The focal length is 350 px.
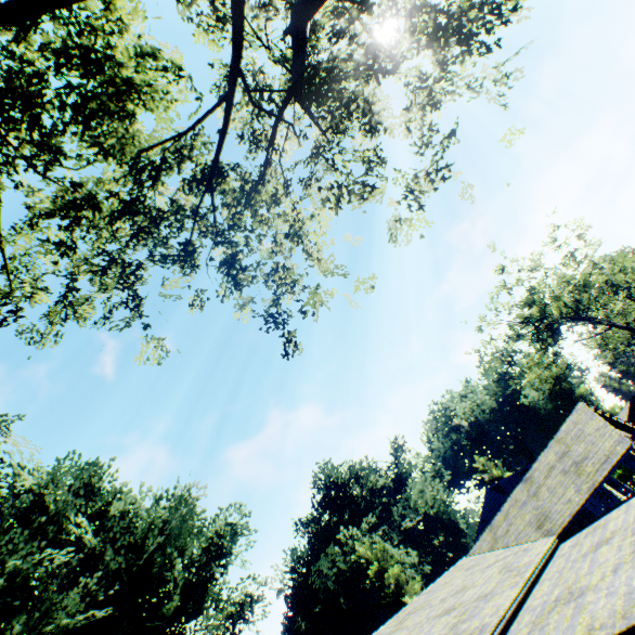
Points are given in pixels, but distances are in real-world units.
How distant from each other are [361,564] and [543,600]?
121ft

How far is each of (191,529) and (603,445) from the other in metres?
34.8

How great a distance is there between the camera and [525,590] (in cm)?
941

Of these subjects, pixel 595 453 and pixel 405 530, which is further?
pixel 405 530

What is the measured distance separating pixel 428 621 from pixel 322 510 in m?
45.5

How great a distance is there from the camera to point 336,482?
51.8m

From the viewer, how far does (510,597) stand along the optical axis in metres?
8.89

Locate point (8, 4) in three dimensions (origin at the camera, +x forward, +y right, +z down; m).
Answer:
(6.04, -5.54, -5.58)

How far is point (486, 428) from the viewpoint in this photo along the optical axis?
79.7 meters

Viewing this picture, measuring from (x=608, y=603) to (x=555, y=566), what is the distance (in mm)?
5841

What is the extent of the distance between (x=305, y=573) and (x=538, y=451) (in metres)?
61.3

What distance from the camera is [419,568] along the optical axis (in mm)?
39677

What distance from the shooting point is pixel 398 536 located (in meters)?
43.3

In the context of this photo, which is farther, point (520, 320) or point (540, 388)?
point (540, 388)

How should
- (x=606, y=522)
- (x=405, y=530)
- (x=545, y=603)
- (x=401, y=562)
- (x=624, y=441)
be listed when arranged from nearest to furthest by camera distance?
(x=545, y=603) < (x=606, y=522) < (x=624, y=441) < (x=401, y=562) < (x=405, y=530)

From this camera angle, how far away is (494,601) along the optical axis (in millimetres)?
9233

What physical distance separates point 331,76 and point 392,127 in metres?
2.79

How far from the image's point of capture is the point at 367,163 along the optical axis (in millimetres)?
8813

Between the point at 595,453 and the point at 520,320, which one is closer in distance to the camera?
the point at 595,453

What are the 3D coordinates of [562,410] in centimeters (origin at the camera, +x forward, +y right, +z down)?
(8111, 5591, 2118)

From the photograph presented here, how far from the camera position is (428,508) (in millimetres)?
41956

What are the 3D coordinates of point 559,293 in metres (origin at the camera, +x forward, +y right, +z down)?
(36.91, 25.06, -2.54)

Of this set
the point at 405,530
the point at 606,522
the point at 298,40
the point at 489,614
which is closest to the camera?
the point at 298,40
